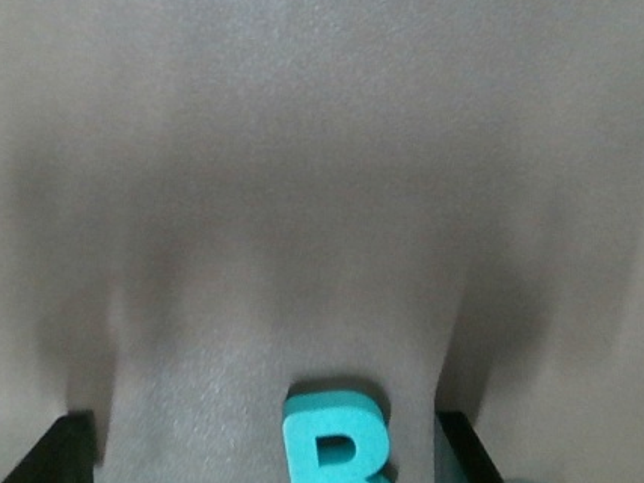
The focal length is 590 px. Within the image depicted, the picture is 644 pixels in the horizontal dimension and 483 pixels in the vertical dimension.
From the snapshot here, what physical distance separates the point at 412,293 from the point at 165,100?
2.88 inches

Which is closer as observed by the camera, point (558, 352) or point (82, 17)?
point (82, 17)

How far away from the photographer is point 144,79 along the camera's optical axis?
12.7 centimetres

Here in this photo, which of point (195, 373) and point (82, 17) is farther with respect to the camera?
point (195, 373)

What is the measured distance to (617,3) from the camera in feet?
0.41

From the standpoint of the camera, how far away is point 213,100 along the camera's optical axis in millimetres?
129

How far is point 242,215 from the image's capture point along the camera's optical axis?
5.34 inches

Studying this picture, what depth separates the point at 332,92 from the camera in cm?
12.9

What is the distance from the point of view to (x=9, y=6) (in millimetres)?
122

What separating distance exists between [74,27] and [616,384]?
0.506ft

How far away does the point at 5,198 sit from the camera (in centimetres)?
13.3

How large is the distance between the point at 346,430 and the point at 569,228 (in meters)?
0.07

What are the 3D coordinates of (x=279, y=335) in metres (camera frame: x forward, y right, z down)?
(0.144, -0.010, 0.023)

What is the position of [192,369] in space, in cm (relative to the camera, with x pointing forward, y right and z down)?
(14.5, -3.2, 3.1)

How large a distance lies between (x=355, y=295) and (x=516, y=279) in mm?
39

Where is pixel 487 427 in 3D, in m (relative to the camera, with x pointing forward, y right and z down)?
(0.152, 0.042, 0.047)

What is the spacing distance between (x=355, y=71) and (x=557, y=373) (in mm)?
89

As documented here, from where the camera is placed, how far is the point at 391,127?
0.13 m

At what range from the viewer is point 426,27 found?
0.415 feet

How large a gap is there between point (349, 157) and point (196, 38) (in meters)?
0.04
